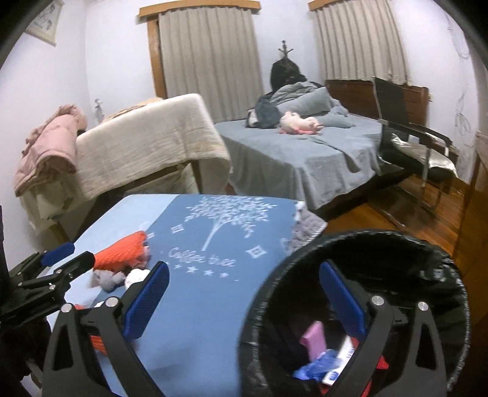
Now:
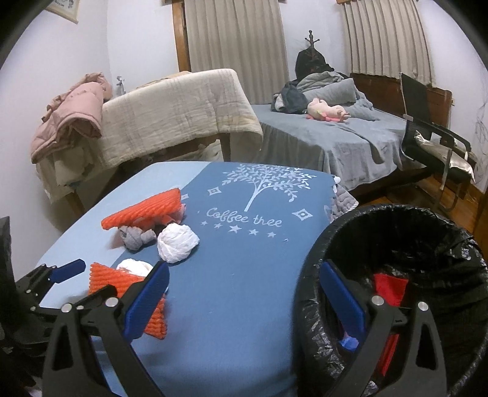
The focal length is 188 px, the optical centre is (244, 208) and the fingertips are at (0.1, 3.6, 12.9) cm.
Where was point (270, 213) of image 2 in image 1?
[225, 251]
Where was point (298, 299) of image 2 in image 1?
[240, 341]
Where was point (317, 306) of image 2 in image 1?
[255, 349]
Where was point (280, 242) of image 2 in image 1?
[231, 283]
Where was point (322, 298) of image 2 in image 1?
[263, 340]
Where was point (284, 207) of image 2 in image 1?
[239, 245]
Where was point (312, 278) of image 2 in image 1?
[253, 322]
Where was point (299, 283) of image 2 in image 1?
[243, 325]
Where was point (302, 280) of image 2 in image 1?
[245, 322]
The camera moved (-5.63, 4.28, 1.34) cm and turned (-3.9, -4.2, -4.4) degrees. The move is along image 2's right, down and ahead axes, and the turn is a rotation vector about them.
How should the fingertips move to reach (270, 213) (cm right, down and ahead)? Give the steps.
Same point in image 1: (225, 251)
Lens distortion: small
Without the rotation = (225, 251) rotated by (3.9, 4.2, 4.4) degrees = (236, 237)
Disparity in x = 236 - 270 = -34 px
Pixels from centre = 236 - 244 = -8 px
Depth = (focal length * move right - pixels from centre * move ahead) / disparity = (188 * (-5.63) - (-8) * 1.34) / (-34) = (-1058.44 - (-10.72)) / (-34) = -1047.72 / (-34) = 30.8 cm
Right of the camera = (x - centre x) * depth / focal length = (270 - 244) * 30.8 / 188 = 4.3 cm
Down from the camera = (y - centre y) * depth / focal length = (213 - 208) * 30.8 / 188 = 0.8 cm
Offset = (right, down, depth) - fingertips = (4.3, 0.8, 30.8) - (0.1, 3.6, 12.9) = (4.2, -2.8, 17.9) cm
Between the fingers? no
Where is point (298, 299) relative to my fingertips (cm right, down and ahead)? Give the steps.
Same point in image 1: (240, 341)
Lens distortion: too large to triangulate
Estimated depth ≈ 16.6 cm
Right of the camera ≈ 5.4 cm
Down from the camera ≈ 9.1 cm
Offset = (right, down, depth) - fingertips = (5.4, 9.1, 16.6) - (0.1, 3.6, 12.9) = (5.3, 5.5, 3.7) cm
Between the fingers? no
